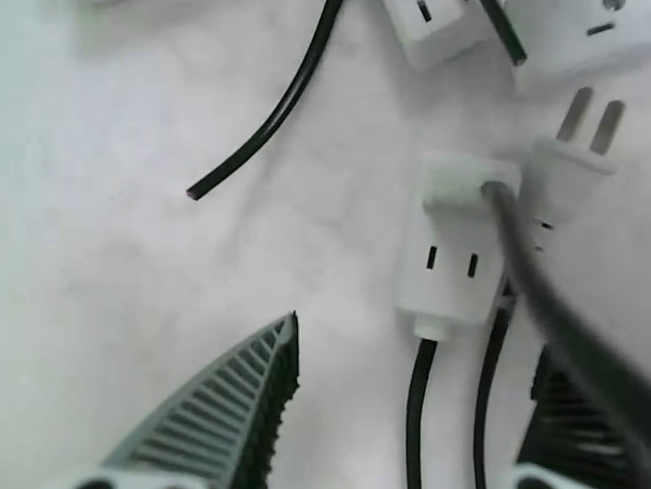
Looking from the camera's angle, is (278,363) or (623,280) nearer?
(278,363)

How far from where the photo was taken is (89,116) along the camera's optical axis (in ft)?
0.617

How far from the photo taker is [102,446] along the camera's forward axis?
193 millimetres

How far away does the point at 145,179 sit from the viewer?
18.3 cm

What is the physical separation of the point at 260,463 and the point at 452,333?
0.288 feet

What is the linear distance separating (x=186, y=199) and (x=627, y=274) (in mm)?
151

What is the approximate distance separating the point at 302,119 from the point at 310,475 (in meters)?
0.128

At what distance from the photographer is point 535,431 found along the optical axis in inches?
3.44

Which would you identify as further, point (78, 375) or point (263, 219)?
point (78, 375)

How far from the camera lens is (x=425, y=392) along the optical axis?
0.160 meters

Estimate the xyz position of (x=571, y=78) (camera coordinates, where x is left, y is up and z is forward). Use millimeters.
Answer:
(-75, 51, 145)

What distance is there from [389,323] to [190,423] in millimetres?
88

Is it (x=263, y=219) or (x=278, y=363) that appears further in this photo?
(x=263, y=219)

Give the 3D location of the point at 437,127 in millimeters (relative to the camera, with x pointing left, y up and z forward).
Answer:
(-37, 38, 155)

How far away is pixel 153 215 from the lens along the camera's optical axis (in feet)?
0.599

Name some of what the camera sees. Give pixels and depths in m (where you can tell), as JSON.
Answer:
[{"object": "loose two-prong plug", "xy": [568, 149], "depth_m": 0.146}, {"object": "white outlet socket", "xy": [450, 259], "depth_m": 0.155}, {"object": "blurred dark cable", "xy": [555, 307]}]

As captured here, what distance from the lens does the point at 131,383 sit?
18.8 cm

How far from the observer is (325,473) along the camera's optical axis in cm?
17.0
